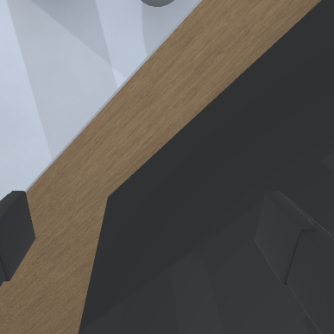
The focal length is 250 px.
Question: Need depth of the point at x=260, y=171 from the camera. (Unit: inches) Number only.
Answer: 20.6

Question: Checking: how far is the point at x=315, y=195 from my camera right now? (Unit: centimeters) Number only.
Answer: 40.0

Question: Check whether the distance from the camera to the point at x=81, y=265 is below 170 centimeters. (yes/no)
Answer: yes

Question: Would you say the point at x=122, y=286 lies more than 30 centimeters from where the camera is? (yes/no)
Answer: yes

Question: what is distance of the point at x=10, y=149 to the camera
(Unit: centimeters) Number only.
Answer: 22.7

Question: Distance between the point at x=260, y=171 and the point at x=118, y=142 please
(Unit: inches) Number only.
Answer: 26.2

